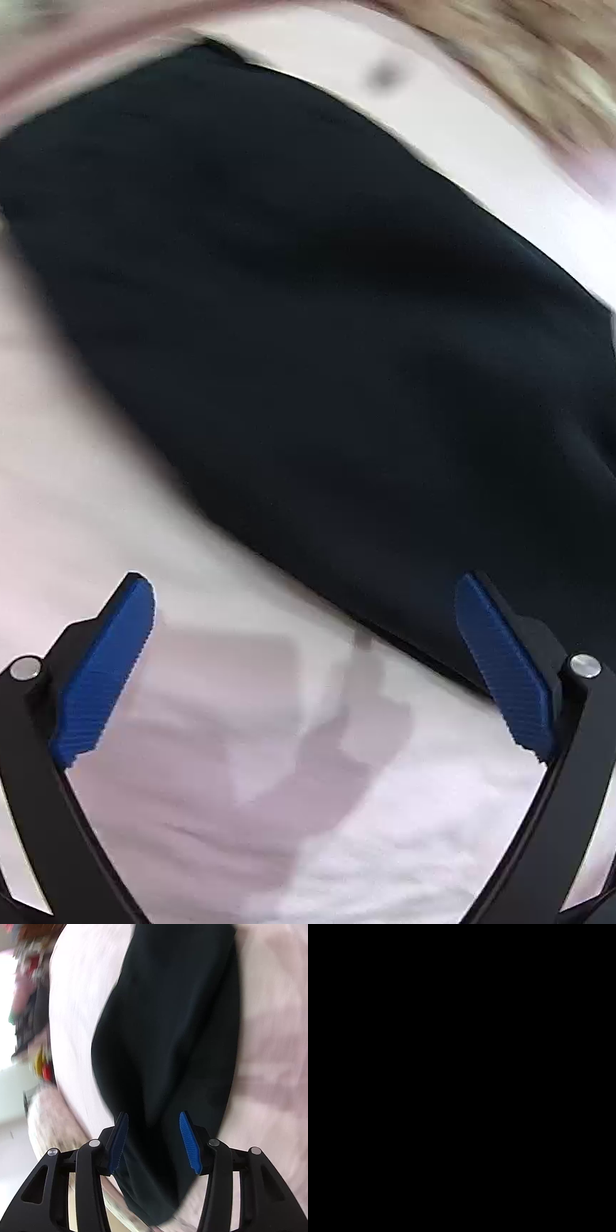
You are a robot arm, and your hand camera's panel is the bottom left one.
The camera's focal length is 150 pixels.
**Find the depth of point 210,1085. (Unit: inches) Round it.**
about 5 in

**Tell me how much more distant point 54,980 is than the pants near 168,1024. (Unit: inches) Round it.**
about 15 in

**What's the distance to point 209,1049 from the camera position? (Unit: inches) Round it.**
about 5 in

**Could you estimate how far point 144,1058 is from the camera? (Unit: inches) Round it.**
about 7 in

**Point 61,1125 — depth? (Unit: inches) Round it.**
about 25 in

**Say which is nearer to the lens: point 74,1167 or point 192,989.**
point 74,1167

